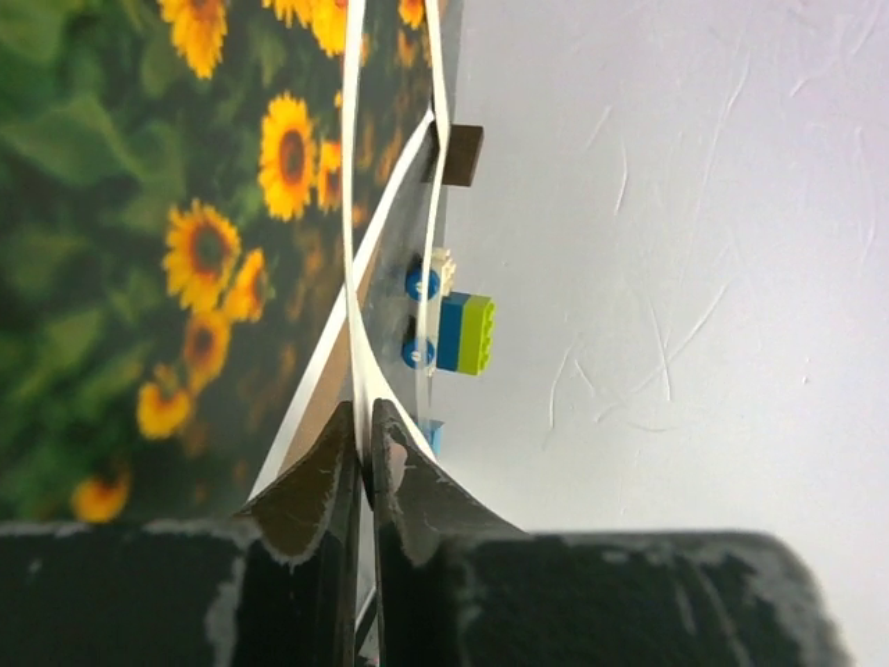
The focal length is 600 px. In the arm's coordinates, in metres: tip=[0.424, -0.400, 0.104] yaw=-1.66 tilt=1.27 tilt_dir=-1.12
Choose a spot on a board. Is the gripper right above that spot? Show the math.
Board: at (57, 163)
Where the gripper would land: (84, 363)
Error right in the picture ~ 0.001 m
Error up in the picture ~ 0.057 m
Picture right, in the arm's axes = (cos(yaw), sin(yaw)) = (cos(-1.66), sin(-1.66)) = (-0.089, -0.996)
Picture up, in the arm's axes = (-sin(yaw), cos(yaw)) = (0.996, -0.089)
Move = error right * picture right + error up * picture up = 0.001 * (-0.089, -0.996) + 0.057 * (0.996, -0.089) = (0.057, -0.006) m
New position = tip + move = (0.424, -0.400) + (0.057, -0.006) = (0.481, -0.406) m
Length of the move = sqrt(0.057**2 + (-0.006)**2) = 0.057 m
Lined up (within 0.02 m)? 0.057 >= 0.02, so no
